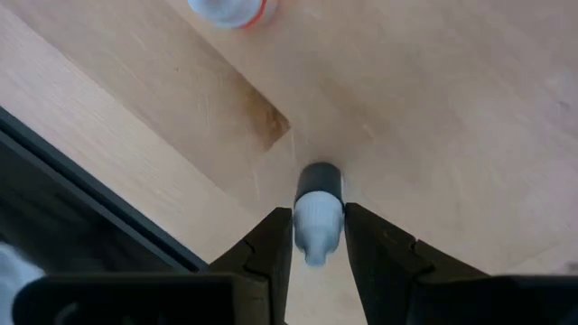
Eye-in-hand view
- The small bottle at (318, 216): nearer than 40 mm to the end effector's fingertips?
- yep
